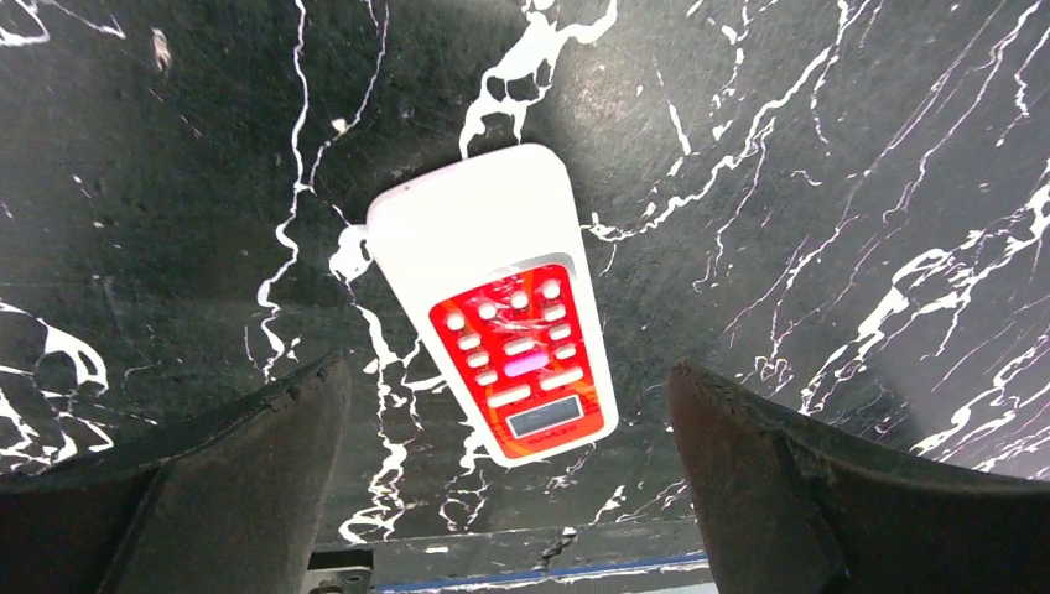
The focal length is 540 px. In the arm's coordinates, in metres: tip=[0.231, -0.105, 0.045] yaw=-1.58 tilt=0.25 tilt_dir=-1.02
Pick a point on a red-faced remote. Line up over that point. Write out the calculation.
Red-faced remote: at (495, 285)
Where the gripper would land: (496, 328)
Offset right in the picture ~ 0.000 m
Offset up in the picture ~ 0.016 m
Picture right, in the arm's axes = (cos(yaw), sin(yaw)) = (cos(-1.58), sin(-1.58)) = (-0.009, -1.000)
Picture up, in the arm's axes = (-sin(yaw), cos(yaw)) = (1.000, -0.009)
Move = offset right * picture right + offset up * picture up = 0.000 * (-0.009, -1.000) + 0.016 * (1.000, -0.009) = (0.016, 0.000) m
Target = tip + move = (0.231, -0.105) + (0.016, 0.000) = (0.247, -0.105) m
Length of the move = sqrt(0.016**2 + 0.000**2) = 0.016 m
Lined up before moving (within 0.02 m)? 0.016 < 0.02, so yes
